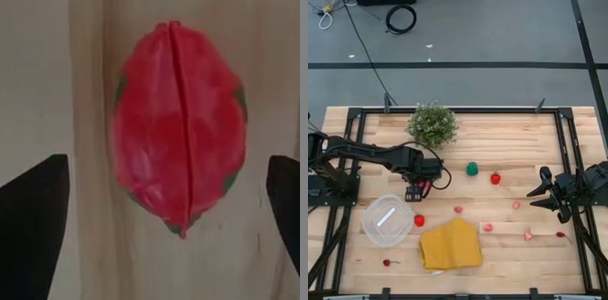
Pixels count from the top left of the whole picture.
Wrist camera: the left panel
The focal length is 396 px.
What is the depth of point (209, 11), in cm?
15.0
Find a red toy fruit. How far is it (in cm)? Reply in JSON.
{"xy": [178, 126], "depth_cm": 11.5}
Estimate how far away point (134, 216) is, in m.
0.182
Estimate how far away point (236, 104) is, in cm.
12.2
